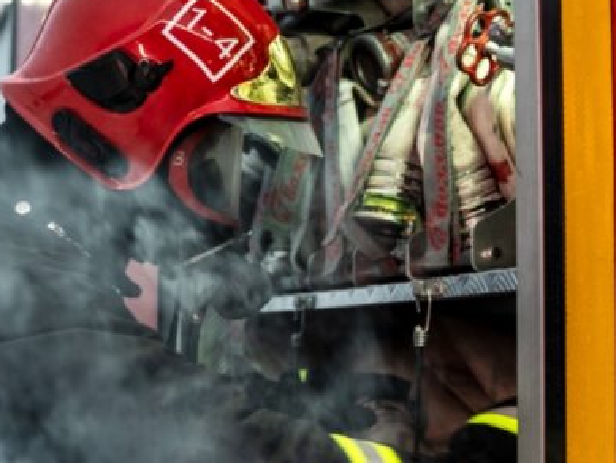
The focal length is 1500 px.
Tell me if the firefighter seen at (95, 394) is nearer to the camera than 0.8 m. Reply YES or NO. NO
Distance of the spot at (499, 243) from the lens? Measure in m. 1.451 m
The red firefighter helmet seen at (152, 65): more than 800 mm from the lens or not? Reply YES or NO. YES
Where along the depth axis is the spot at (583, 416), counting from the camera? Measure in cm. 127.3 cm
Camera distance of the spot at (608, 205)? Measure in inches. 50.5 in
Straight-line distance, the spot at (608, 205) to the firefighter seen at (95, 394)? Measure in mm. 501 mm
